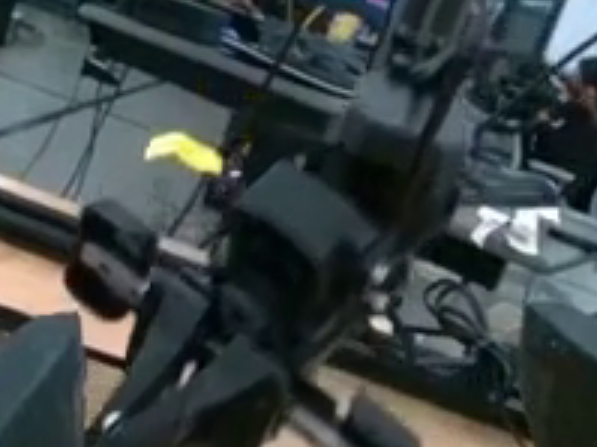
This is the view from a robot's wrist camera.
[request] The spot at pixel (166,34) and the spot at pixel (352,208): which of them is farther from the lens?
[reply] Checking the spot at pixel (166,34) against the spot at pixel (352,208), the farther from the camera turns out to be the spot at pixel (166,34).
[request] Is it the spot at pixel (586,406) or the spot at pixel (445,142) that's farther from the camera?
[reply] Of the spot at pixel (586,406) and the spot at pixel (445,142), the one sitting further away is the spot at pixel (445,142).
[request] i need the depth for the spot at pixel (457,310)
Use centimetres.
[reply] The depth of the spot at pixel (457,310) is 81.6 cm.
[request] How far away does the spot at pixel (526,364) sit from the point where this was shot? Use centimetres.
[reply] In camera coordinates, the spot at pixel (526,364) has a depth of 11.0 cm.
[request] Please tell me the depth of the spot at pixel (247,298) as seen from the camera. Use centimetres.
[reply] From the lens, the spot at pixel (247,298) is about 42.9 cm away.
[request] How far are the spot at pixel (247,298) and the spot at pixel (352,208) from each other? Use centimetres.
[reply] The 3D distance between the spot at pixel (247,298) and the spot at pixel (352,208) comes to 6.2 cm.
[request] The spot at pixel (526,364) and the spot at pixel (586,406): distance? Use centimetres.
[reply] The distance of the spot at pixel (526,364) from the spot at pixel (586,406) is about 1.5 cm.
